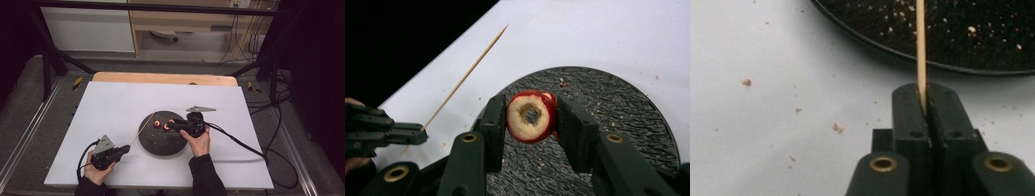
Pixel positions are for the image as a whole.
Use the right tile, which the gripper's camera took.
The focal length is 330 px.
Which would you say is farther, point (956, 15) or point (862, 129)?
point (956, 15)

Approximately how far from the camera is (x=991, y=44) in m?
0.180

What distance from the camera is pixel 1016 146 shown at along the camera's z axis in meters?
0.155

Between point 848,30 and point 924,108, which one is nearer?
point 924,108

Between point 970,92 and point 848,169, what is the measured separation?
0.079m

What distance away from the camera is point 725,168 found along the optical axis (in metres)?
0.145

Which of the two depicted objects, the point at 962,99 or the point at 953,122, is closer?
the point at 953,122

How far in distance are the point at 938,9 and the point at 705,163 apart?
15.3 centimetres

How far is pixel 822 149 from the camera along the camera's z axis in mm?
152

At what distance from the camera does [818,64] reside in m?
0.184

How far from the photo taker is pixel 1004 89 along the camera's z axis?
0.583 feet

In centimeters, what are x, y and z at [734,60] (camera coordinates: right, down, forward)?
(-6.9, -2.1, 18.4)

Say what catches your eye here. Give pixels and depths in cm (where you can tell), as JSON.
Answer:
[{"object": "skewer", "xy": [920, 2]}, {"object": "plate", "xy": [1020, 2], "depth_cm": 21.4}]

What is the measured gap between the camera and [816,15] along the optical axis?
210 mm

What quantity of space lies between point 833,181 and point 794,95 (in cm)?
5.2

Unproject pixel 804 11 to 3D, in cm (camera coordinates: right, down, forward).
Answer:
(-3.6, -5.5, 21.3)

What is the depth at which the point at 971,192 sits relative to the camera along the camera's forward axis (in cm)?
7.0

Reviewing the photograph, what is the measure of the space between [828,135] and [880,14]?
80 millimetres
